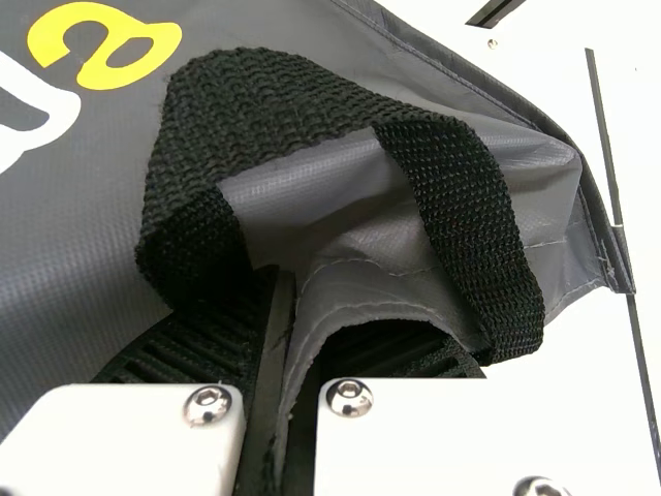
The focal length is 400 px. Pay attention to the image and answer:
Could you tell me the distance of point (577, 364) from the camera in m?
0.442

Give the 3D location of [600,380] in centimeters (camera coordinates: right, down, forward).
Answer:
(30.6, 15.8, 45.2)

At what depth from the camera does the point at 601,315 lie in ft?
1.522

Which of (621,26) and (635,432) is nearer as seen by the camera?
(635,432)

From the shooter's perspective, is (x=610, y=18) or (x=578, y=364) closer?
(x=578, y=364)

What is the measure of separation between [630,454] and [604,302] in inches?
6.74

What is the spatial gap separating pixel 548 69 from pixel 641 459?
46.8 centimetres

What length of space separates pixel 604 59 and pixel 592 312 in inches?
13.10

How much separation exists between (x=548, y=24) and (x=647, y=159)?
22.3 cm

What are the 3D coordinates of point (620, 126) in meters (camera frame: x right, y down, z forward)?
(0.377, -0.149, 0.519)

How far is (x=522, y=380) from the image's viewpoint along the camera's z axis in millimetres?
410

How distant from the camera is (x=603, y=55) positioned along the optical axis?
1.719ft

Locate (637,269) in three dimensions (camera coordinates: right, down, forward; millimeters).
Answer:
(381, 34, 494)

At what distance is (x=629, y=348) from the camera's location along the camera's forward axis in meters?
0.476

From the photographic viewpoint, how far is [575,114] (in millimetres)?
489

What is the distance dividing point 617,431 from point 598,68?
1.459 ft

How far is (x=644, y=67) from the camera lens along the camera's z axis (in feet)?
1.820

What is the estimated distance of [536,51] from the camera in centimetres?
47.6

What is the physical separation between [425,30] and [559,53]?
202mm

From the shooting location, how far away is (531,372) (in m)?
0.415
